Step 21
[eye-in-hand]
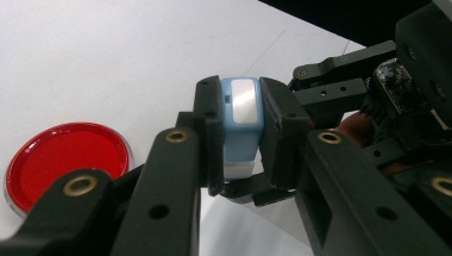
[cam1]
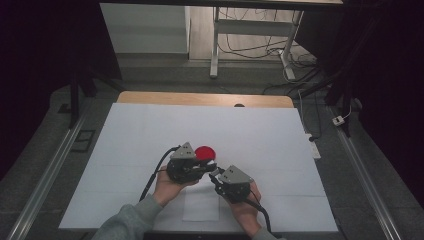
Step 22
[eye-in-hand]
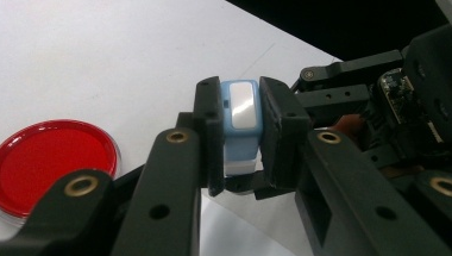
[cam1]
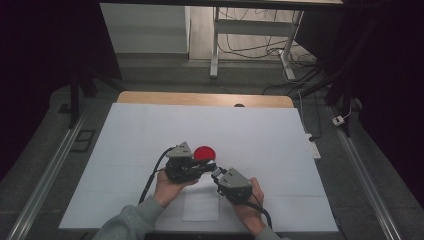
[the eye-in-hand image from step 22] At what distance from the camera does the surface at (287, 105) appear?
about 8.9 cm

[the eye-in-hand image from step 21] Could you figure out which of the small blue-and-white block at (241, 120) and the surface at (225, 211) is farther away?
the surface at (225, 211)

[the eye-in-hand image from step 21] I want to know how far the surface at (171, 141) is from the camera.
about 7.7 cm

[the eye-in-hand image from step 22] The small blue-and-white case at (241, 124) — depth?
about 9.8 cm

